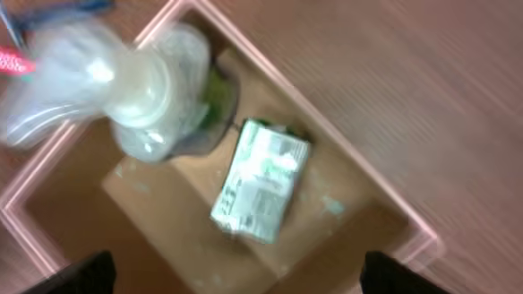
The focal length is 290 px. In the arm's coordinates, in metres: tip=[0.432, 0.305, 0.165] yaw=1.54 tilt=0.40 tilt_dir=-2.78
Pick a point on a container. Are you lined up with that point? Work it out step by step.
Container: pixel (90, 201)
Where the gripper would land: (263, 191)
Offset right in the picture ≈ -0.156 m
Offset up in the picture ≈ -0.013 m
Picture right, in the arm's axes = (cos(yaw), sin(yaw)) = (cos(1.54), sin(1.54)) = (0.031, 1.000)
Picture up, in the arm's axes = (-sin(yaw), cos(yaw)) = (-1.000, 0.031)
Move = offset right · picture right + offset up · picture up = -0.156 · (0.031, 1.000) + (-0.013) · (-1.000, 0.031) = (0.008, -0.156) m
Target = tip + move = (0.432, 0.305) + (0.008, -0.156) = (0.440, 0.149) m
Distance to move = √(0.008² + (-0.156)²) = 0.156 m
Lined up (within 0.02 m)? 0.156 ≥ 0.02, so no
